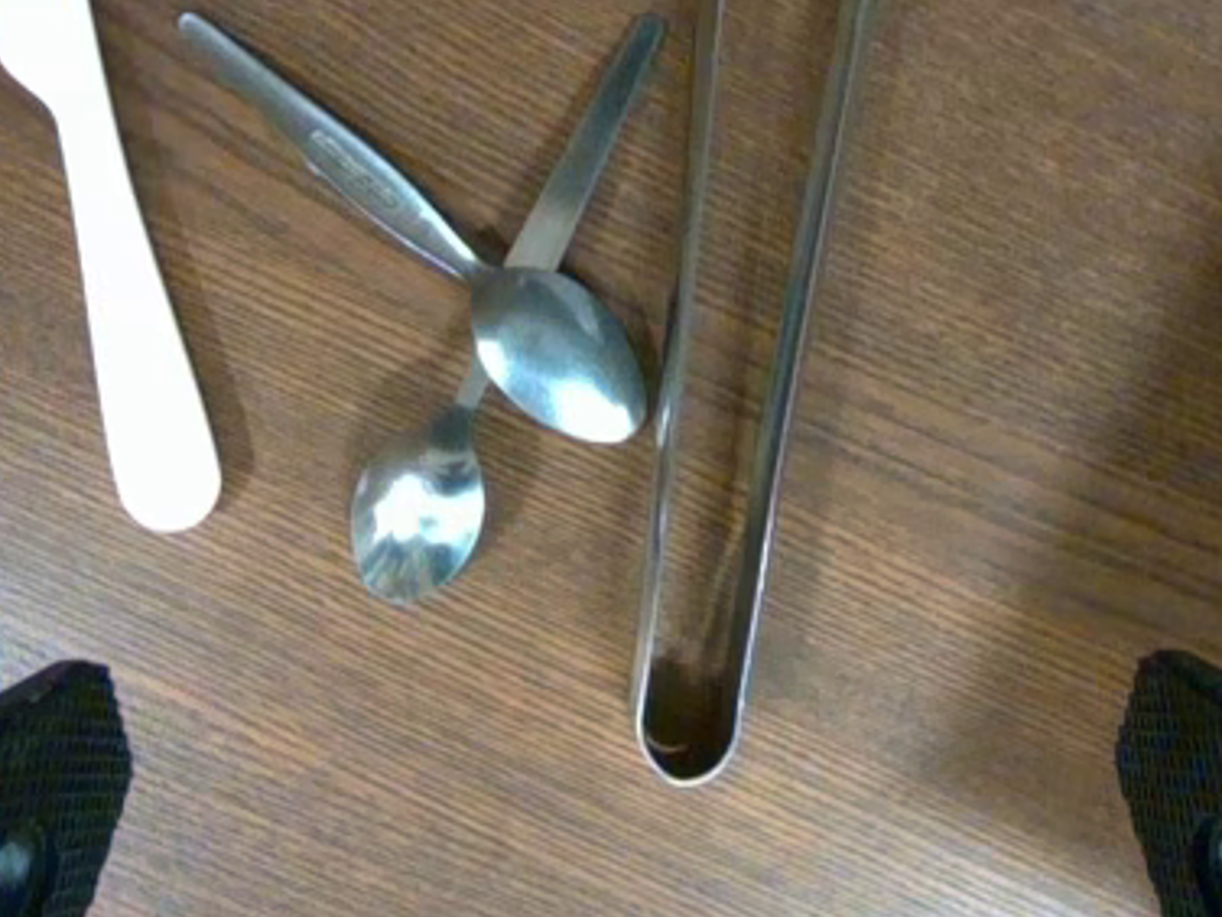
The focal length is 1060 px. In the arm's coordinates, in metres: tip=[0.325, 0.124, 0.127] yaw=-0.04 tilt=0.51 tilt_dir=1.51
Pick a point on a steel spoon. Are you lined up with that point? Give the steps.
Steel spoon: at (550, 339)
Where the gripper would land: (614, 530)
Offset right in the image ≈ -0.014 m
Offset up in the image ≈ 0.040 m
Image right, in the arm's axes = (cos(yaw), sin(yaw)) = (cos(-0.04), sin(-0.04)) = (0.999, -0.040)
Image up, in the arm's axes = (-sin(yaw), cos(yaw)) = (0.040, 0.999)
Move = offset right × image right + offset up × image up = -0.014 × (0.999, -0.040) + 0.040 × (0.040, 0.999) = (-0.012, 0.041) m
Goal = tip + move = (0.325, 0.124) + (-0.012, 0.041) = (0.313, 0.165) m
Distance to move = √((-0.012)² + 0.041²) = 0.043 m
Lined up (within 0.02 m)? 0.043 ≥ 0.02, so no
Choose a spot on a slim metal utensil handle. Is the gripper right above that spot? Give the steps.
Slim metal utensil handle: at (687, 759)
Where the gripper would land: (614, 530)
Offset right in the image ≈ 0.017 m
Offset up in the image ≈ -0.050 m
Image right, in the arm's axes = (cos(yaw), sin(yaw)) = (cos(-0.04), sin(-0.04)) = (0.999, -0.040)
Image up, in the arm's axes = (-sin(yaw), cos(yaw)) = (0.040, 0.999)
Move = offset right × image right + offset up × image up = 0.017 × (0.999, -0.040) + (-0.050) × (0.040, 0.999) = (0.015, -0.051) m
Goal = tip + move = (0.325, 0.124) + (0.015, -0.051) = (0.340, 0.073) m
Distance to move = √(0.015² + (-0.051)²) = 0.053 m
Lined up (within 0.02 m)? 0.053 ≥ 0.02, so no
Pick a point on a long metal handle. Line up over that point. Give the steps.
Long metal handle: at (342, 157)
Where the gripper would land: (614, 530)
Offset right in the image ≈ -0.060 m
Offset up in the image ≈ 0.080 m
Image right, in the arm's axes = (cos(yaw), sin(yaw)) = (cos(-0.04), sin(-0.04)) = (0.999, -0.040)
Image up, in the arm's axes = (-sin(yaw), cos(yaw)) = (0.040, 0.999)
Move = offset right × image right + offset up × image up = -0.060 × (0.999, -0.040) + 0.080 × (0.040, 0.999) = (-0.057, 0.082) m
Goal = tip + move = (0.325, 0.124) + (-0.057, 0.082) = (0.268, 0.206) m
Distance to move = √((-0.057)² + 0.082²) = 0.100 m
Lined up before the move (within 0.02 m)? 0.100 ≥ 0.02, so no
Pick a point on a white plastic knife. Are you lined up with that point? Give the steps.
White plastic knife: at (160, 447)
Where the gripper would land: (614, 530)
Offset right in the image ≈ -0.097 m
Offset up in the image ≈ 0.017 m
Image right, in the arm's axes = (cos(yaw), sin(yaw)) = (cos(-0.04), sin(-0.04)) = (0.999, -0.040)
Image up, in the arm's axes = (-sin(yaw), cos(yaw)) = (0.040, 0.999)
Move = offset right × image right + offset up × image up = -0.097 × (0.999, -0.040) + 0.017 × (0.040, 0.999) = (-0.096, 0.021) m
Goal = tip + move = (0.325, 0.124) + (-0.096, 0.021) = (0.229, 0.145) m
Distance to move = √((-0.096)² + 0.021²) = 0.098 m
Lined up (within 0.02 m)? 0.098 ≥ 0.02, so no
